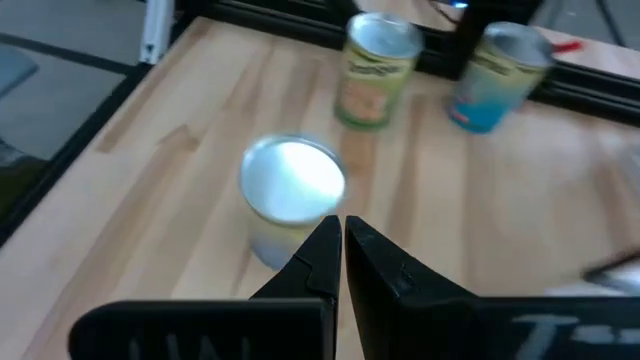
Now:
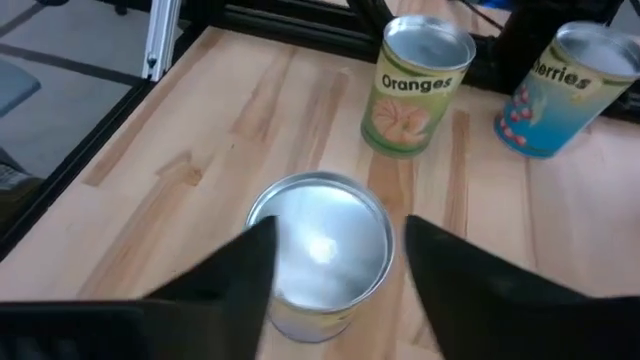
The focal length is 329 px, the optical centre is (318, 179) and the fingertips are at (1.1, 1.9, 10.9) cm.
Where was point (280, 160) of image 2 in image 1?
[265, 131]
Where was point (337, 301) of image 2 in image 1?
[306, 215]
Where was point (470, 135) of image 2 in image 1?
[424, 115]
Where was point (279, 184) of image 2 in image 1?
[266, 140]
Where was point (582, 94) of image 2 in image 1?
[505, 80]
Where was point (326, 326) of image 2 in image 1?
[296, 241]
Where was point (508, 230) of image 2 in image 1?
[448, 191]
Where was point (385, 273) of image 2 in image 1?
[342, 201]
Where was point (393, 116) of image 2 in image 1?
[358, 96]
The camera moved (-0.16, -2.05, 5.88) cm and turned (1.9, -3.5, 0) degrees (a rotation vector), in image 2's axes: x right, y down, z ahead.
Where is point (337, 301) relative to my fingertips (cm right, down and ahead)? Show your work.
Match in image 1: (306, 215)
Lens distortion: small
Corrected for the turn = (306, 215) rotated by (-1.9, 3.5, 0) degrees = (326, 226)
Parallax in y = 226 - 301 = -75 px
Pixels from centre = 226 - 179 = 47 px
Depth = (focal length * move down - pixels from centre * move ahead) / parallax = (329 * (-2.05) - 47 * 5.88) / (-75) = (-674.45 - 276.36) / (-75) = -950.81 / (-75) = 12.7 cm
Right of the camera = (x - centre x) * depth / focal length = (337 - 318) * 12.7 / 329 = 0.7 cm
Down from the camera = (y - centre y) * depth / focal length = (301 - 179) * 12.7 / 329 = 4.7 cm
Offset = (right, down, depth) - fingertips = (0.7, 4.7, 12.7) - (1.1, 1.9, 10.9) = (-0.4, 2.8, 1.8) cm
Between the fingers? no
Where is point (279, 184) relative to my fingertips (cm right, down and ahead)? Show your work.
Match in image 1: (266, 140)
Lens distortion: small
Corrected for the turn = (266, 140) rotated by (-1.9, 3.5, 0) degrees = (287, 151)
Parallax in y = 151 - 184 = -33 px
Pixels from centre = 151 - 179 = -28 px
Depth = (focal length * move down - pixels from centre * move ahead) / parallax = (329 * (-2.05) - (-28) * 5.88) / (-33) = (-674.45 - (-164.64)) / (-33) = -509.81 / (-33) = 15.4 cm
Right of the camera = (x - centre x) * depth / focal length = (279 - 318) * 15.4 / 329 = -1.8 cm
Down from the camera = (y - centre y) * depth / focal length = (184 - 179) * 15.4 / 329 = 0.2 cm
Offset = (right, down, depth) - fingertips = (-1.8, 0.2, 15.4) - (1.1, 1.9, 10.9) = (-2.9, -1.7, 4.5) cm
Between the fingers? no
